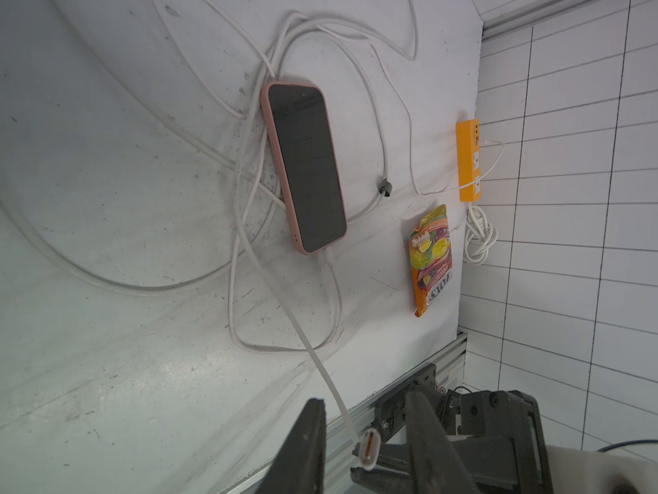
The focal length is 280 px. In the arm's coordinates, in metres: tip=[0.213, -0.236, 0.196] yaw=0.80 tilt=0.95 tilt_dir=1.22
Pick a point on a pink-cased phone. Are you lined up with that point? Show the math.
Pink-cased phone: pixel (306, 168)
Where the gripper would land if lowered straight down: (163, 303)
Offset right in the image ≈ 0.123 m
Offset up in the image ≈ 0.100 m
Image right, in the arm's axes = (cos(yaw), sin(yaw)) = (cos(0.80), sin(0.80)) = (0.697, 0.717)
Image up, in the arm's axes = (-sin(yaw), cos(yaw)) = (-0.717, 0.697)
Move = offset right × image right + offset up × image up = 0.123 × (0.697, 0.717) + 0.100 × (-0.717, 0.697) = (0.014, 0.158) m
Target = tip + move = (0.213, -0.236) + (0.014, 0.158) = (0.227, -0.078) m
Length of the move = √(0.014² + 0.158²) = 0.159 m
Lined up (within 0.02 m)? 0.159 ≥ 0.02, so no
